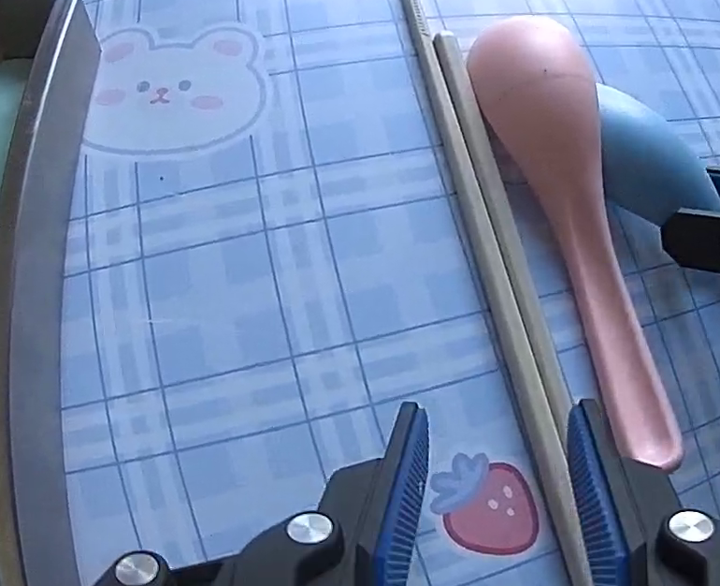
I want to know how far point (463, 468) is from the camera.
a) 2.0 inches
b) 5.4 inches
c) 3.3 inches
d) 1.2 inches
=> b)
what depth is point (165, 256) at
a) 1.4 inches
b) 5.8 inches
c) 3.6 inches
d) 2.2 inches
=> b)
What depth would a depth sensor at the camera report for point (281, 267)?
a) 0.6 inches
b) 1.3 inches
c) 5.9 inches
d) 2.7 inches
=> c)
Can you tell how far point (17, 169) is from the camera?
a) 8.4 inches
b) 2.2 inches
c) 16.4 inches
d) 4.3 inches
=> d)
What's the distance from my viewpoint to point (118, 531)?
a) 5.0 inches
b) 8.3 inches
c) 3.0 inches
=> a)
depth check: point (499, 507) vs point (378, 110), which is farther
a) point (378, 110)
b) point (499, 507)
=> a)
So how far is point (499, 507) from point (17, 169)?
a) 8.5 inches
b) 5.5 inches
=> b)
